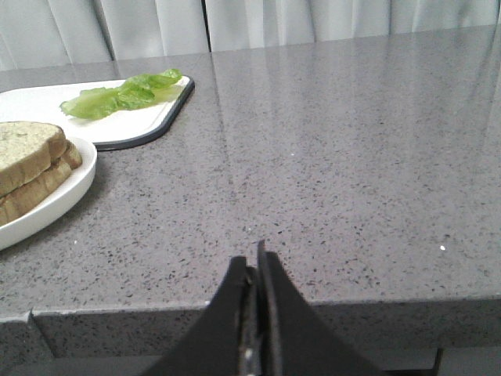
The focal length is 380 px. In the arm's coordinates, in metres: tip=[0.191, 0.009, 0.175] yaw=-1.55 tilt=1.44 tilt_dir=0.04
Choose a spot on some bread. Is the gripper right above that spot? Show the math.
Bread: at (32, 145)
Where the gripper would land: below the picture
Offset right in the picture: about -0.177 m
Offset up in the picture: about 0.192 m
Picture right, in the arm's axes = (cos(yaw), sin(yaw)) = (cos(-1.55), sin(-1.55)) = (0.021, -1.000)
Picture up, in the arm's axes = (-sin(yaw), cos(yaw)) = (1.000, 0.021)
Move = offset right * picture right + offset up * picture up = -0.177 * (0.021, -1.000) + 0.192 * (1.000, 0.021) = (0.188, 0.181) m
Goal = tip + move = (0.191, 0.009) + (0.188, 0.181) = (0.379, 0.190) m
Length of the move = sqrt(0.188^2 + 0.181^2) = 0.261 m
Lined up (within 0.02 m)? 0.261 >= 0.02, so no
